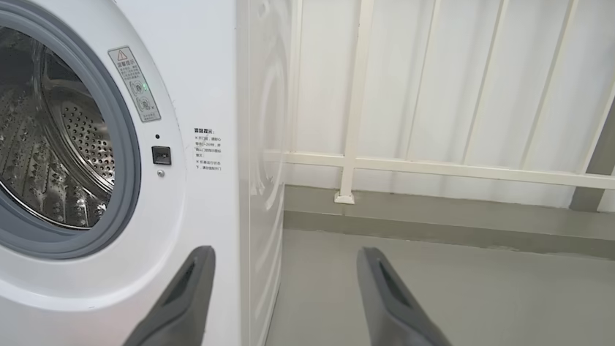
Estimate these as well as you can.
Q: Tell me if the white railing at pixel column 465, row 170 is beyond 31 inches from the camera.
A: Yep.
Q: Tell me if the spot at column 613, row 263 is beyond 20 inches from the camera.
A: Yep.
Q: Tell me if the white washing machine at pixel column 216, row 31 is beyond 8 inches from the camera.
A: Yep.
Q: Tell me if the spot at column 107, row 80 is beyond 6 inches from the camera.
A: Yep.
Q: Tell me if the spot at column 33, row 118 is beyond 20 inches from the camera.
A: Yep.
